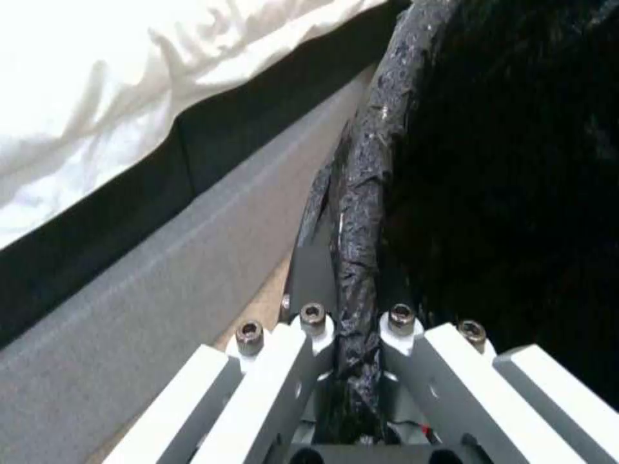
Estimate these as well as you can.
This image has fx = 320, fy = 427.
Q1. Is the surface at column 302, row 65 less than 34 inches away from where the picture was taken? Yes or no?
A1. Yes.

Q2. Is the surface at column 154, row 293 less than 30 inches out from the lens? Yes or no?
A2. Yes.

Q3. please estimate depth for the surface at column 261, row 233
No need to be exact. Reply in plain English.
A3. Its depth is about 22 inches.

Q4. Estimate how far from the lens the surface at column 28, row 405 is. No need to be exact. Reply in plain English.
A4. 13 inches, roughly.

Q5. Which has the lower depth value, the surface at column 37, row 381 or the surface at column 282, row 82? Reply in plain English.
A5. The surface at column 37, row 381 sits closer.

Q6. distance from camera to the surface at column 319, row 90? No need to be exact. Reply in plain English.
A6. Close to 25 inches.

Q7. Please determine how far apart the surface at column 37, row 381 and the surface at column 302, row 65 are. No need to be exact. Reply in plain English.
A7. roughly 19 inches

